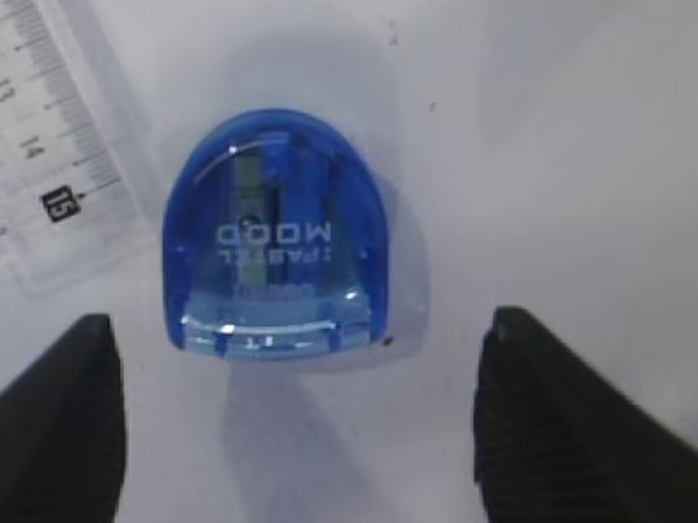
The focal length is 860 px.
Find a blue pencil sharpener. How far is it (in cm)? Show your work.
Pixel: (276, 227)
Edges: (275, 110), (275, 357)
Span in the image = 357 - 110 = 247 px
Physical span ≈ 4.0 cm
Depth = focal length * physical span / span in the image = 860 * 4.0 / 247 = 13.9 cm
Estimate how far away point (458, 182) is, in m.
0.153
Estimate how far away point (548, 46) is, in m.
0.151
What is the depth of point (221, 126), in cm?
13.8
